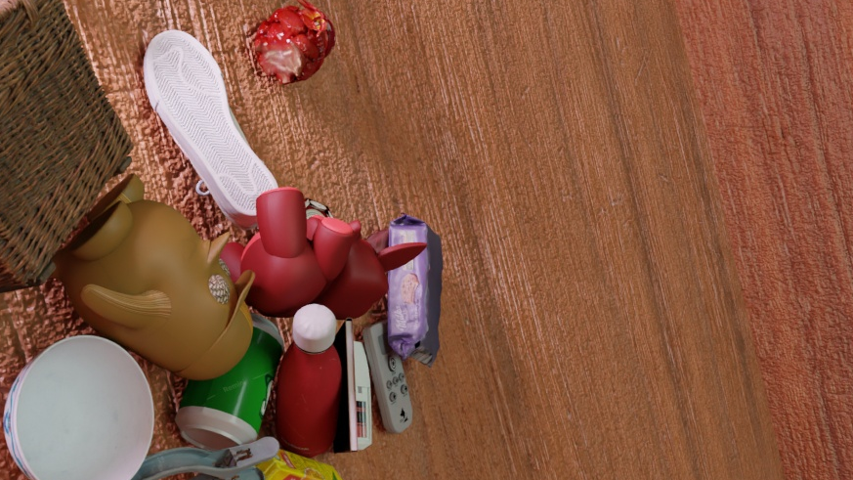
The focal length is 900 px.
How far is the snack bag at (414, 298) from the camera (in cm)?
125.5
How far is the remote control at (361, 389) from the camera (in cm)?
116.9
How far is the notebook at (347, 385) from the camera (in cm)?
105.0
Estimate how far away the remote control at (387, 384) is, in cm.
122.6
